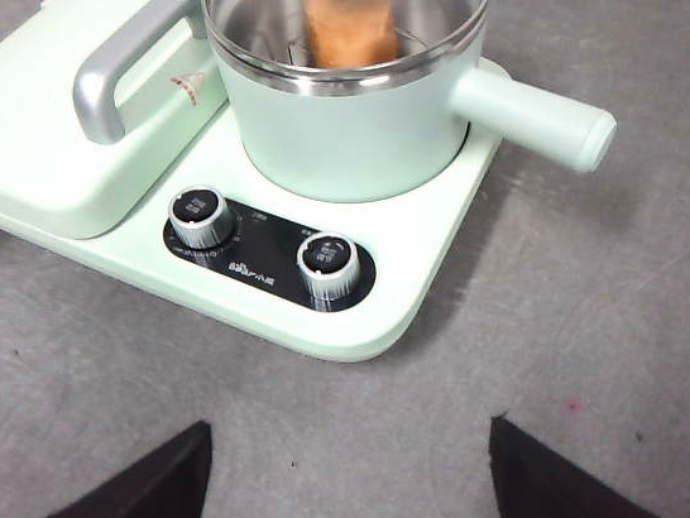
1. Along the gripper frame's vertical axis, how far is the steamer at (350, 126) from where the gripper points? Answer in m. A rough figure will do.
0.05 m up
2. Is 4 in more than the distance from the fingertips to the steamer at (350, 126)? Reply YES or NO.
NO
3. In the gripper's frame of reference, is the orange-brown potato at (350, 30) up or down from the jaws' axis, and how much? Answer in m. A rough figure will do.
0.10 m up
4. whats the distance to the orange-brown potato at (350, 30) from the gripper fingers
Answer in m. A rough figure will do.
0.26 m
